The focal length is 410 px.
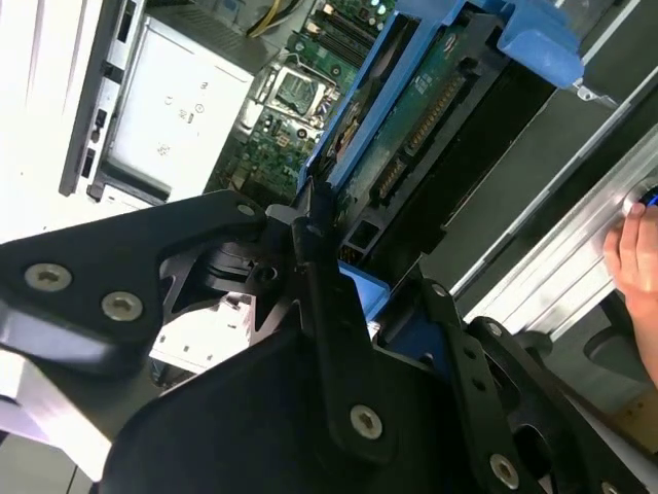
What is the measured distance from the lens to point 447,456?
0.07 m

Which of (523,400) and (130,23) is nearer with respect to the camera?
(523,400)

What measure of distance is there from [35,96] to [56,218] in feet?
0.53

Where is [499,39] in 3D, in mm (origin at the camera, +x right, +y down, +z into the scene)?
(41, -49, 96)

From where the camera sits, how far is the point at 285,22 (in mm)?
397

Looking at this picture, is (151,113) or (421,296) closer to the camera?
(421,296)

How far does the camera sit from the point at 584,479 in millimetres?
79

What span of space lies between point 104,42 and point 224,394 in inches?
11.34

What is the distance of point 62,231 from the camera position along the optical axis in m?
0.07

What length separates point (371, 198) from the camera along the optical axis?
121 millimetres

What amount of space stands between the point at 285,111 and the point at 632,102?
301 mm

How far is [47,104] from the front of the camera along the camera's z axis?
18.12 inches

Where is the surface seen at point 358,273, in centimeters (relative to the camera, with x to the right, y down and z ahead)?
(0.9, 0.8, 12.2)

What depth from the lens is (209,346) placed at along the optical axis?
65.7 centimetres

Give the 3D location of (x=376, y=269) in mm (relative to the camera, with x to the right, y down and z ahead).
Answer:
(16, 8, 130)

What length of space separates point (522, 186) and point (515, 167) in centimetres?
4.4

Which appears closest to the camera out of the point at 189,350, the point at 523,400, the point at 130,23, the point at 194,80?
the point at 523,400

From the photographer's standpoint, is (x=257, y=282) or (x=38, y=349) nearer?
(x=38, y=349)

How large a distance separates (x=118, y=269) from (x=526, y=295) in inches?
23.93

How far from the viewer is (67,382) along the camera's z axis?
2.46 inches

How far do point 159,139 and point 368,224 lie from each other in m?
0.25

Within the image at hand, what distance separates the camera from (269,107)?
16.86 inches

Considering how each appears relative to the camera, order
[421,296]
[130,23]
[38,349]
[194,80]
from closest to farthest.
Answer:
[38,349]
[421,296]
[130,23]
[194,80]
